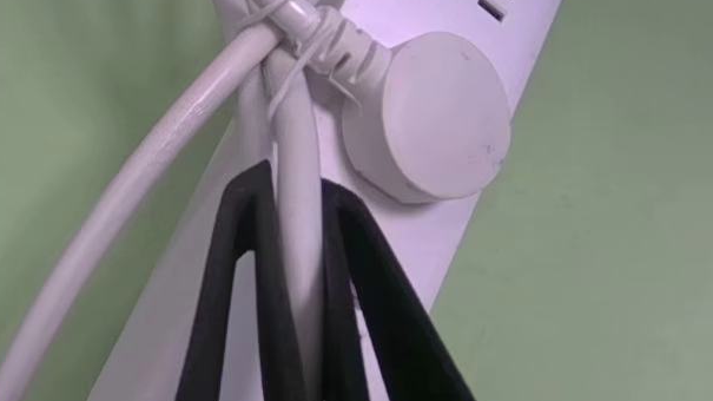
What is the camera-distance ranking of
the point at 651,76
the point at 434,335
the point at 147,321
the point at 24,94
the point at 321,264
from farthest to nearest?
the point at 651,76
the point at 24,94
the point at 147,321
the point at 321,264
the point at 434,335

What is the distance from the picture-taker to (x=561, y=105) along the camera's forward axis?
8.31 inches

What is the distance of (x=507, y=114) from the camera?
18.5cm

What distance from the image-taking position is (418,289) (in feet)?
0.609

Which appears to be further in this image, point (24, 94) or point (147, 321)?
point (24, 94)

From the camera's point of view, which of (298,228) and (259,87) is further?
(259,87)

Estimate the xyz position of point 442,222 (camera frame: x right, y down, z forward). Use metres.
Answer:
(0.020, 0.005, 0.191)

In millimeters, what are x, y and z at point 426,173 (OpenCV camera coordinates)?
(15, -6, 173)

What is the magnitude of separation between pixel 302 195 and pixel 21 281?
0.080m

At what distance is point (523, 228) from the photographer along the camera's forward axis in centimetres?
20.1

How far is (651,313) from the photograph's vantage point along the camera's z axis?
0.652ft

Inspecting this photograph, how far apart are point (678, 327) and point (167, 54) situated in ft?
0.479

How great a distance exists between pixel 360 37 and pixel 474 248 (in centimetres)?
6.1

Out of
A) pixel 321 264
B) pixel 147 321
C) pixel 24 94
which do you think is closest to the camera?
pixel 321 264

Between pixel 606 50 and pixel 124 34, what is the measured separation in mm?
129

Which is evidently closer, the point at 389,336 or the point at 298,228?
the point at 389,336

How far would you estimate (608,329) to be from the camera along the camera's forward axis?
0.643 feet

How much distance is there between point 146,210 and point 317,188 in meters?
0.056

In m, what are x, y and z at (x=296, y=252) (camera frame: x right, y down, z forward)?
(-0.012, 0.010, 0.148)

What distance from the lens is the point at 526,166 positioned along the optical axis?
0.205 meters

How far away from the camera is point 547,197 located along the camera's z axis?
0.204m

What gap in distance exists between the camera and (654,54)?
0.218 m

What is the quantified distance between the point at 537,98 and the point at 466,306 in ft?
0.194
